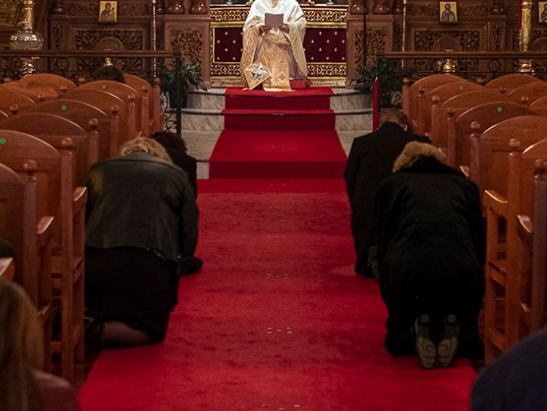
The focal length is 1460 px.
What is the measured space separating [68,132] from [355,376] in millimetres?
2287

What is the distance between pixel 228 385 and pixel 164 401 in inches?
16.5

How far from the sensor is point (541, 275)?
21.1ft

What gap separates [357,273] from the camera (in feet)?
32.1

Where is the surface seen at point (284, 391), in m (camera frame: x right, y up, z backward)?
(0.05, -0.88, -6.96)

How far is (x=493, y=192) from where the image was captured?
7.99m

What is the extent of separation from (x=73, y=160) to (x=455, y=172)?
2.04 m

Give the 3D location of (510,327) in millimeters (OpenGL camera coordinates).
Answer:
(1144, -588, -7061)

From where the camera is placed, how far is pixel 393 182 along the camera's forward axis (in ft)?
25.3

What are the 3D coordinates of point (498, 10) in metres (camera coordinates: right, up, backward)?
(3.23, 2.80, -20.85)

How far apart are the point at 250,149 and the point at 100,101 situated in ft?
18.0

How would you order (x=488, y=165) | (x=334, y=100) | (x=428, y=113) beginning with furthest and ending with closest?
(x=334, y=100)
(x=428, y=113)
(x=488, y=165)

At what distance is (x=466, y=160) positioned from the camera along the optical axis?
9565 millimetres

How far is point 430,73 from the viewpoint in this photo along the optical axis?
1804 cm

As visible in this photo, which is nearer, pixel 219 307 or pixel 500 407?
pixel 500 407

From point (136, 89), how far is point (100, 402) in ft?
22.0

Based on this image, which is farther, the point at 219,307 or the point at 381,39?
the point at 381,39

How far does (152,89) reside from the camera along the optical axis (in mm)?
14004

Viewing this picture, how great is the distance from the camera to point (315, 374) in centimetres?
728

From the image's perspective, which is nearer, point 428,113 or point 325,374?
point 325,374

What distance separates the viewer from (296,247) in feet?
35.9

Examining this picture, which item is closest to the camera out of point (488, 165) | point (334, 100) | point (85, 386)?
point (85, 386)

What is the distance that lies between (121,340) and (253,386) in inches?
41.5
